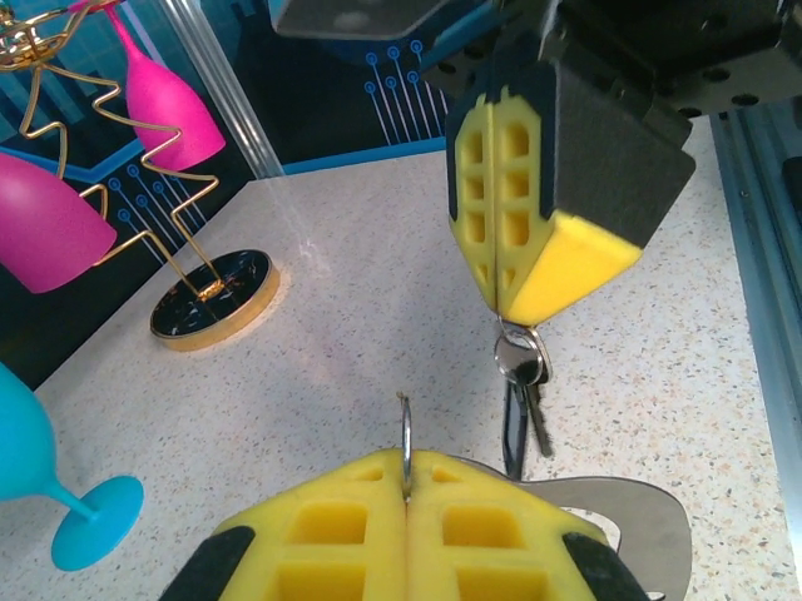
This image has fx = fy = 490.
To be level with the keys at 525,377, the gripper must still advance 5cm.
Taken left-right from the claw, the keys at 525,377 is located 4cm to the right.
